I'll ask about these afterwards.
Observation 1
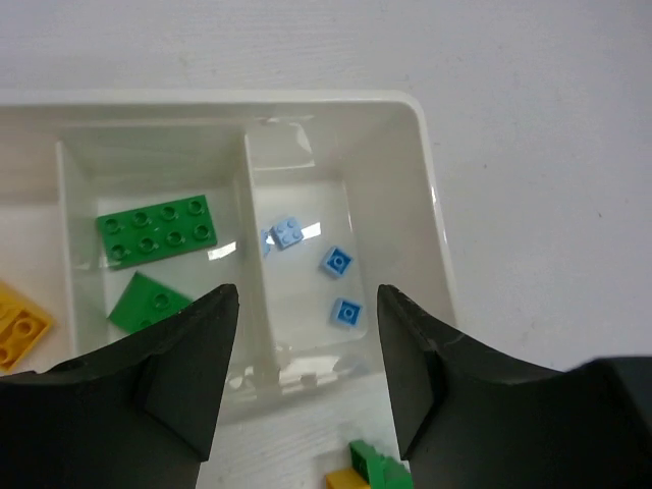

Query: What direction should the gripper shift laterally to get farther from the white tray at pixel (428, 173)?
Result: Left.
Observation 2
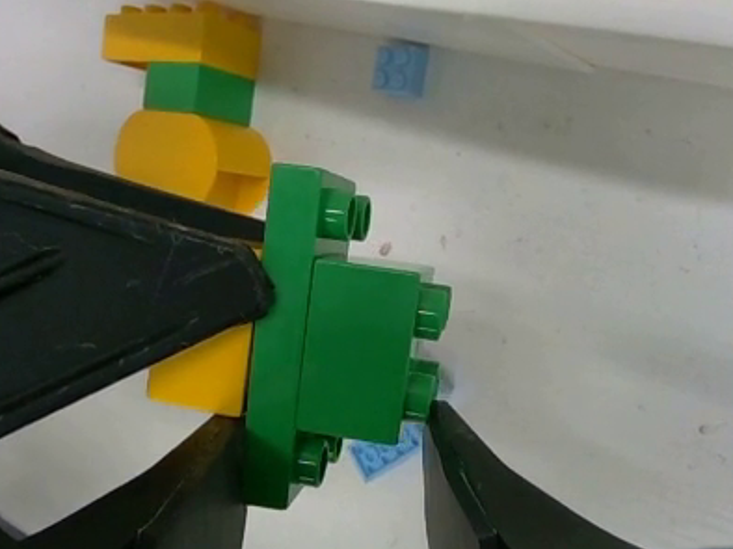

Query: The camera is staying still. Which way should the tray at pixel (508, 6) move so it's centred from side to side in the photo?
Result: Left.
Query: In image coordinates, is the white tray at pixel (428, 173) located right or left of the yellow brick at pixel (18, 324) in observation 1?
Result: Right.
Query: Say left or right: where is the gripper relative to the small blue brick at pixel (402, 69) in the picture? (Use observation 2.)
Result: Left.
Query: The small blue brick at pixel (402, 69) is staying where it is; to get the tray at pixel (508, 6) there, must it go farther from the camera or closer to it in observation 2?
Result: Farther.
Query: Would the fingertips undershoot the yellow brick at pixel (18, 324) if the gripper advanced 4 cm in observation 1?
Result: No.
